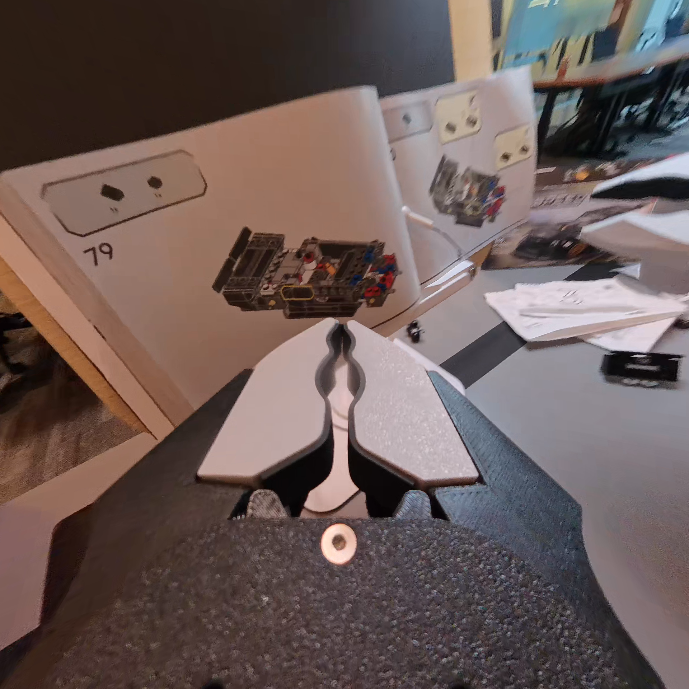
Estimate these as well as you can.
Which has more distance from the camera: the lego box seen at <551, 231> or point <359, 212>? the lego box seen at <551, 231>
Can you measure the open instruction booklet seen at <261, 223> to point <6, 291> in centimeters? about 10.5 cm
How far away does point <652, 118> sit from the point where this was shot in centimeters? about 331.1 cm
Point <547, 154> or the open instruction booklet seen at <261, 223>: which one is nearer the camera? the open instruction booklet seen at <261, 223>
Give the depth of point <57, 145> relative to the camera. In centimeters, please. about 11.2 cm
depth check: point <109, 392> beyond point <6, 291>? yes
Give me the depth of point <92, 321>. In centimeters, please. about 12.3 cm
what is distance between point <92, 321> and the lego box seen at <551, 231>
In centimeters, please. about 58.7 cm
